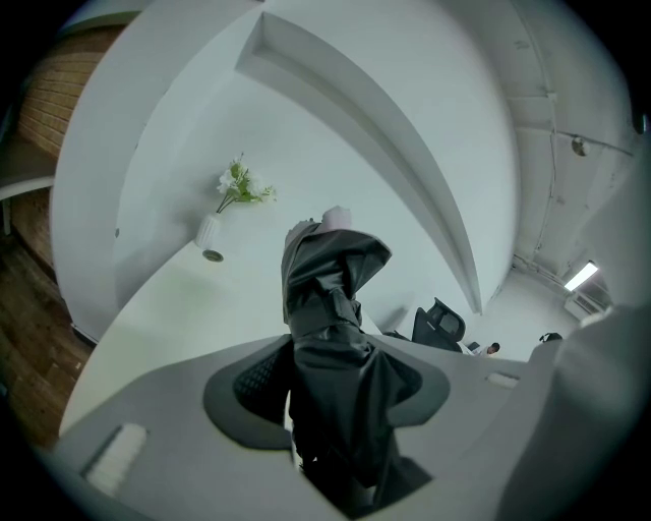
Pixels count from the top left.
Distance to the surface at 446,255 exceeds distance to the surface at 205,281 by how much? Reply in plain English. Seen from the camera, the surface at 446,255 lies further off than the surface at 205,281 by about 27.5 inches.
Identify whichever of the surface at 434,261 and the folded umbrella seen at 329,289 lies farther from the camera. Reply in plain English. Out of the surface at 434,261 and the folded umbrella seen at 329,289, the one further from the camera is the surface at 434,261.
In terms of depth, which comes first from the camera: the surface at 446,268 or the surface at 454,343? Reply in plain English. When the surface at 446,268 and the surface at 454,343 are compared by distance to the camera, the closer is the surface at 454,343.
What depth would a depth sensor at the camera report for the surface at 437,328? Reply in plain English. Seen from the camera, the surface at 437,328 lies at a depth of 30.9 inches.
What is the distance between the camera and the surface at 318,319? Reply in plain English. Measured from the camera, the surface at 318,319 is 3.8 inches away.
The folded umbrella seen at 329,289 and the surface at 434,261: distance? Reply in plain English. From the folded umbrella seen at 329,289 to the surface at 434,261 it is 46.5 inches.
